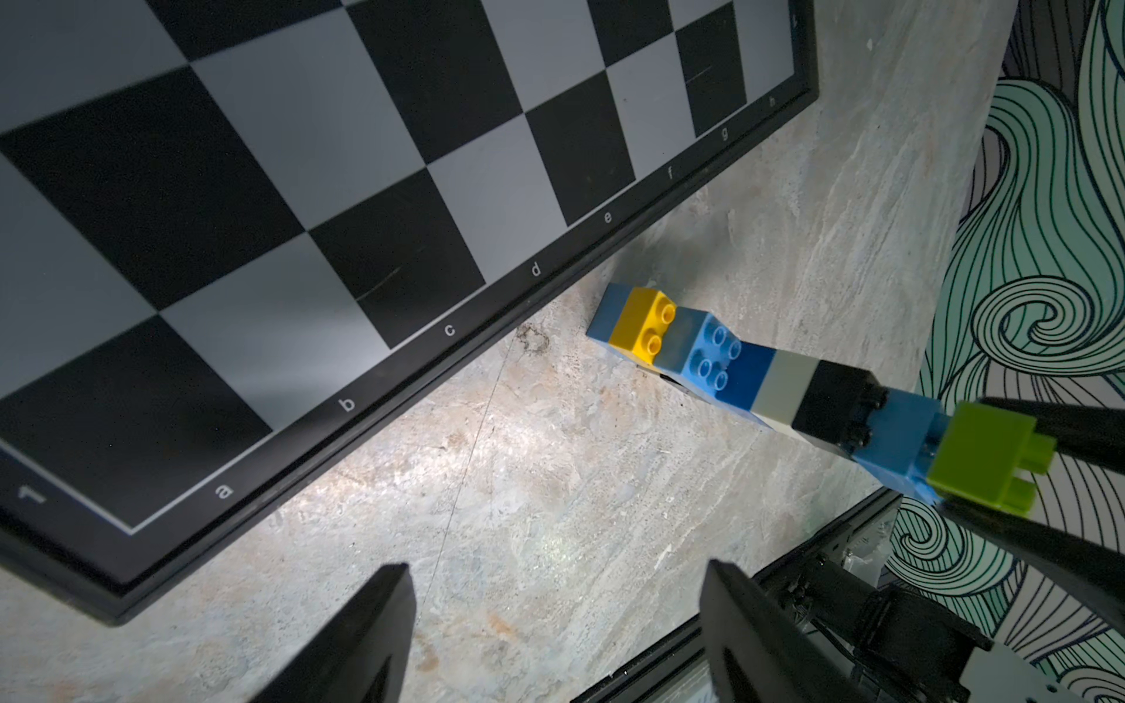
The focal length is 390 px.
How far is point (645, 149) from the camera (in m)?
0.166
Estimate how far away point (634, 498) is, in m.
0.278
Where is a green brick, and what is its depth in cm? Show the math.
Position in the image: (979, 456)
Endpoints: (978, 503), (1008, 411)
Apparent size = √((1008 − 978)² + (503 − 411)²) = 97 px
Physical size ≈ 3.5 cm
Distance from the camera = focal length × physical size / apparent size = 390 × 3.5 / 97 = 14.1 cm
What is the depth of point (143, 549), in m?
0.108
